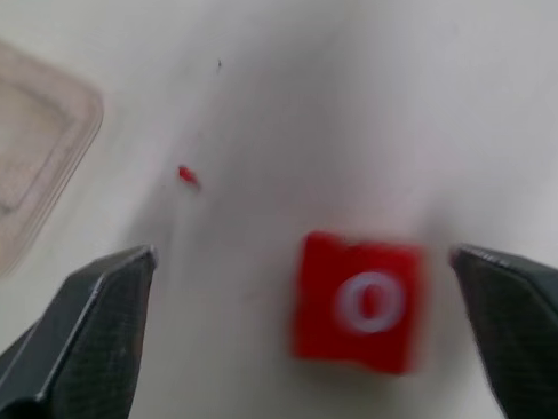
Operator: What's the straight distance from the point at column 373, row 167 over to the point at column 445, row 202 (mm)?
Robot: 23 mm
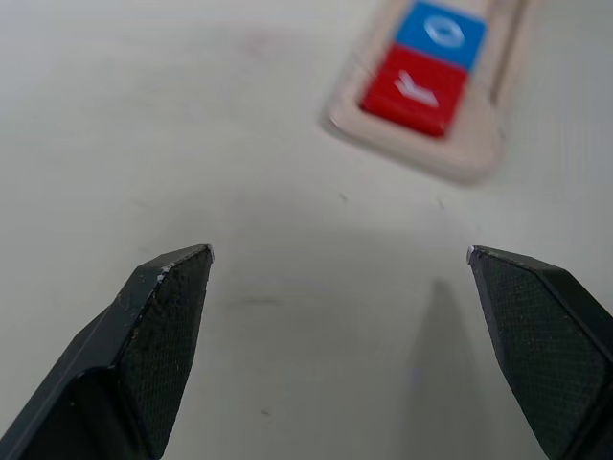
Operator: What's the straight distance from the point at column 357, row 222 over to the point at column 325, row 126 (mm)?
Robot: 41 mm
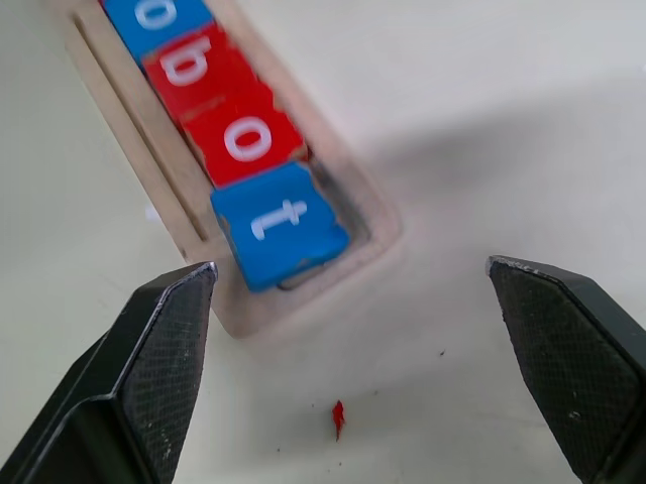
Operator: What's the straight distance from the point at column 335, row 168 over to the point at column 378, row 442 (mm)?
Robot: 85 mm
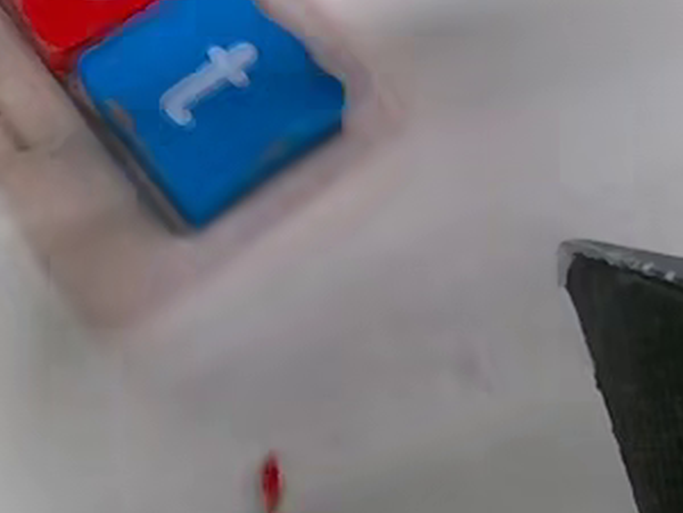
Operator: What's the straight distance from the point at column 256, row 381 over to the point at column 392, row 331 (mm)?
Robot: 24 mm
